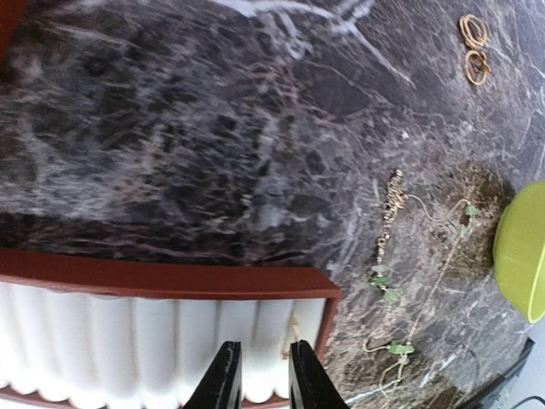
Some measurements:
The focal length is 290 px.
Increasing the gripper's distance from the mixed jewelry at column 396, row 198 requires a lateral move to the left.
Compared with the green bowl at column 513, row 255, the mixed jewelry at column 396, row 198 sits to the left in the photo.
